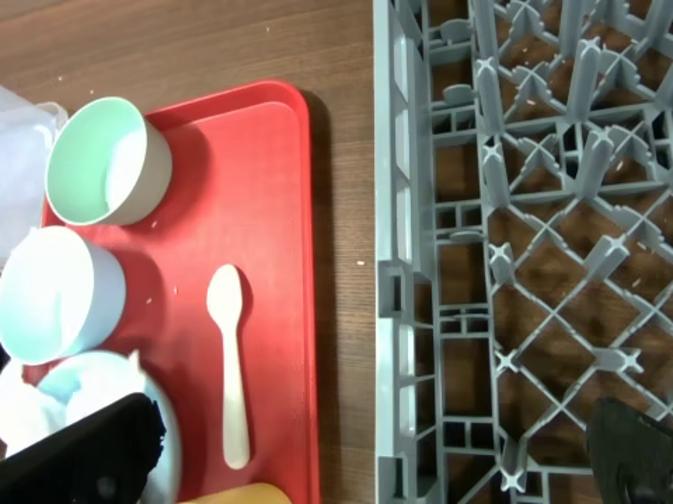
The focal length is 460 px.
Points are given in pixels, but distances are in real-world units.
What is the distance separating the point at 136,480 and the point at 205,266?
0.319 metres

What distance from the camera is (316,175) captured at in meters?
0.376

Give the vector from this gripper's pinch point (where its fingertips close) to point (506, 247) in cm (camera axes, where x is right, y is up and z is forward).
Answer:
(7.6, 3.7, 12.2)

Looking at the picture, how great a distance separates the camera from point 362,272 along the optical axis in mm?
343

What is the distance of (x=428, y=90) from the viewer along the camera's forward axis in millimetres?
331

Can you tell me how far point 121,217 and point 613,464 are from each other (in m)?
0.414

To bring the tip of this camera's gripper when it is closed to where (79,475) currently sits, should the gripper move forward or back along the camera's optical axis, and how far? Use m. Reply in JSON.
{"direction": "back", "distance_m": 0.021}

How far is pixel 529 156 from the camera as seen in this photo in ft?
0.915

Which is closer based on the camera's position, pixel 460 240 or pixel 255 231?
pixel 460 240

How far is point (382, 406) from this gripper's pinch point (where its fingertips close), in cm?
13.1

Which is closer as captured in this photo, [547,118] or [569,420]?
[569,420]

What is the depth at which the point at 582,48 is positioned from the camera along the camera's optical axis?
0.221 meters

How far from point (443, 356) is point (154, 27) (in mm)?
449

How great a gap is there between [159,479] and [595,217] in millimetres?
368

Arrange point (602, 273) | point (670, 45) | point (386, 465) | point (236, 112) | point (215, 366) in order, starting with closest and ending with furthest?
1. point (386, 465)
2. point (602, 273)
3. point (670, 45)
4. point (215, 366)
5. point (236, 112)

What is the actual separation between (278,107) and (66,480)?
1.212 feet

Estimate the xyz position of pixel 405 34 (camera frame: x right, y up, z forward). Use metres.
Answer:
(0.045, 0.141, 0.291)

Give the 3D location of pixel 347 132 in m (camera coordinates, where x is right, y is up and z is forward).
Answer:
(0.009, 0.098, 0.372)

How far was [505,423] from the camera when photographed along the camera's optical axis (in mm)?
279

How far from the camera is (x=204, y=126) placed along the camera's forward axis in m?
0.433

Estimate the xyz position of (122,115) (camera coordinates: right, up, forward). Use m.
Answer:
(-0.197, 0.127, 0.435)

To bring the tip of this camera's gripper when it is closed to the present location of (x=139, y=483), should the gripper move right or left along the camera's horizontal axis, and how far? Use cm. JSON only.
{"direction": "left", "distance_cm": 4.5}

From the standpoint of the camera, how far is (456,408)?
0.961 feet

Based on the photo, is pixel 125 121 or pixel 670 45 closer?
pixel 670 45

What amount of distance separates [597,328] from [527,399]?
0.063 meters

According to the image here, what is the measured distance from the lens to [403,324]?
0.790 feet

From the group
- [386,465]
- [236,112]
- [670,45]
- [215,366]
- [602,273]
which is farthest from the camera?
[236,112]
